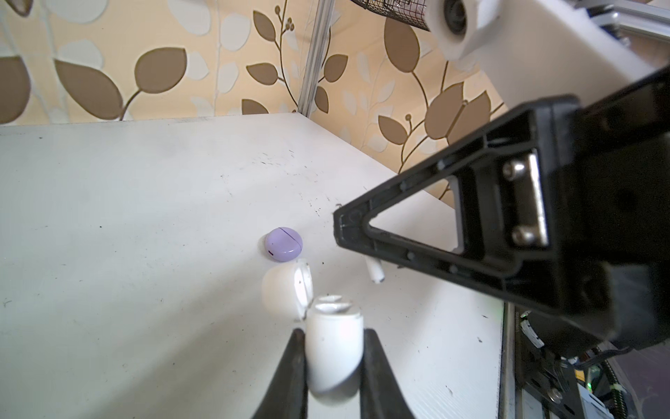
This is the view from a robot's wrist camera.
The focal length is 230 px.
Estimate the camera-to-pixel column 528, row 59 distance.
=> It's about 0.09 m away.
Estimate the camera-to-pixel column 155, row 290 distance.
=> It's about 0.24 m away.
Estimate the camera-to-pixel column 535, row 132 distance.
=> It's about 0.07 m away.
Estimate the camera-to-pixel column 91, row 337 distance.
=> It's about 0.19 m away.
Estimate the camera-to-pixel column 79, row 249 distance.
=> It's about 0.24 m away.
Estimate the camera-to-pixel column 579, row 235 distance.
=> It's about 0.07 m away.
